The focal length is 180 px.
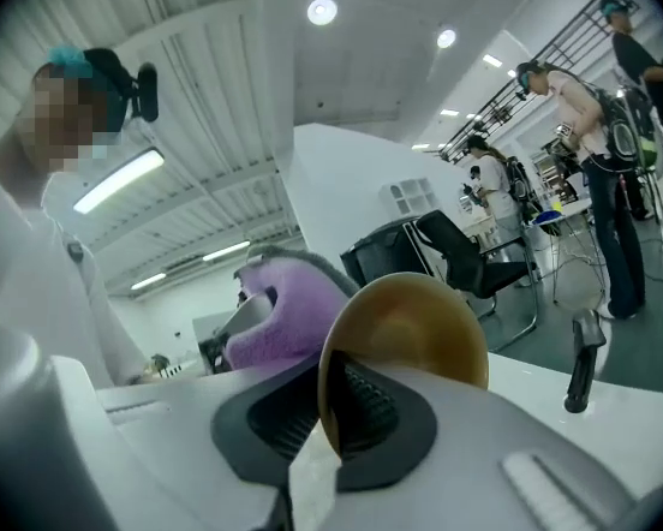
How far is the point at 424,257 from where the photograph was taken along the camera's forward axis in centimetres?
138.9

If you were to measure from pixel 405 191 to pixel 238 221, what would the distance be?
3.307 meters

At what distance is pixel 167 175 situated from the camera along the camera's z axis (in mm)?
1609

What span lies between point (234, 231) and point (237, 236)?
0.119 m

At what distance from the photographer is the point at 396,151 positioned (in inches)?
120.35

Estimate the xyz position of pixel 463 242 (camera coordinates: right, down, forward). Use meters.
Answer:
(0.774, -0.136, 0.936)

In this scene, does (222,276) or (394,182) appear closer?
(394,182)

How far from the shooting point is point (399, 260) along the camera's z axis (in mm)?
1361

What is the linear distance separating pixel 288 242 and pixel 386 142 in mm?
3303

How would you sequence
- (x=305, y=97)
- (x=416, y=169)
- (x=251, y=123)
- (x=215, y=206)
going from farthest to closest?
(x=305, y=97)
(x=416, y=169)
(x=215, y=206)
(x=251, y=123)

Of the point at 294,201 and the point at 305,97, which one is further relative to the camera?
the point at 305,97

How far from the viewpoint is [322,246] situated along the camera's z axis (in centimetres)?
181.1

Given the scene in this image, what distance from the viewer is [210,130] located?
4.542 ft

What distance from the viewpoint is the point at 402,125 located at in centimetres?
583.4

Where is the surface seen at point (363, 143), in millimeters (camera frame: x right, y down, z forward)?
(592, -2245, 2960)

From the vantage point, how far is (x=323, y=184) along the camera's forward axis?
263.9cm

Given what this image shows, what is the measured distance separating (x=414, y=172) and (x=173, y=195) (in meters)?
3.975

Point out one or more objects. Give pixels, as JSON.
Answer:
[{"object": "cloth", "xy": [281, 316]}, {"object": "black post", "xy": [581, 365]}, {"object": "tan bowl", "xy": [413, 328]}]
